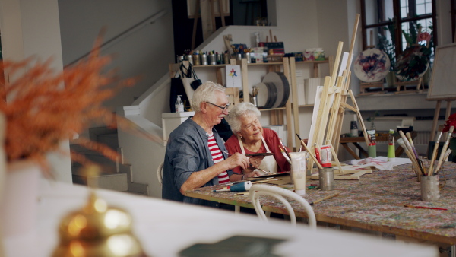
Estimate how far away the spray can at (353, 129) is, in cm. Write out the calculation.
Edge pixels: (353, 120), (353, 136)
Real span across the line of sight ≈ 20.3 cm
Span in pixels = 136 − 120 = 16 px
Focal length ≈ 540 px
Depth = focal length × real span ÷ span in pixels = 540 × 20.3 ÷ 16 = 685.1 cm
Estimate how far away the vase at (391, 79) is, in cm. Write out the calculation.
Edge pixels: (390, 71), (390, 87)
Real span across the line of sight ≈ 22.9 cm
Span in pixels = 87 − 71 = 16 px
Depth = focal length × real span ÷ span in pixels = 540 × 22.9 ÷ 16 = 772.9 cm
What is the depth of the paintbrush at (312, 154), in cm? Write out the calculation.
Edge pixels: (301, 140), (321, 168)
Real span across the line of sight ≈ 19.7 cm
Span in pixels = √((321 − 301)² + (168 − 140)²) = 34 px
Depth = focal length × real span ÷ span in pixels = 540 × 19.7 ÷ 34 = 312.9 cm
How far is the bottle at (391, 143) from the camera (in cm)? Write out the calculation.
Edge pixels: (391, 129), (391, 161)
Real span across the line of sight ≈ 22.6 cm
Span in pixels = 161 − 129 = 32 px
Depth = focal length × real span ÷ span in pixels = 540 × 22.6 ÷ 32 = 381.4 cm
